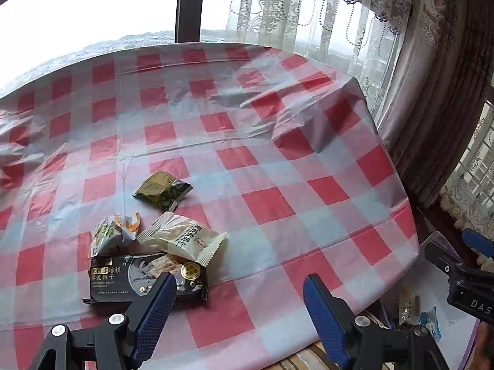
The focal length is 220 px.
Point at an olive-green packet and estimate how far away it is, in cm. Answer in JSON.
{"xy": [162, 188], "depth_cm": 26.3}
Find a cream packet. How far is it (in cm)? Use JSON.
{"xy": [181, 237], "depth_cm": 21.1}
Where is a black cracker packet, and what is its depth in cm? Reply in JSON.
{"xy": [135, 278], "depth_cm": 19.0}
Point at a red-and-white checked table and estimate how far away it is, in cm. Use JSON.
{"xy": [263, 171], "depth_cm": 33.7}
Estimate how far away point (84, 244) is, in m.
0.219
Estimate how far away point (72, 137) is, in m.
0.337
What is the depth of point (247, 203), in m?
0.291
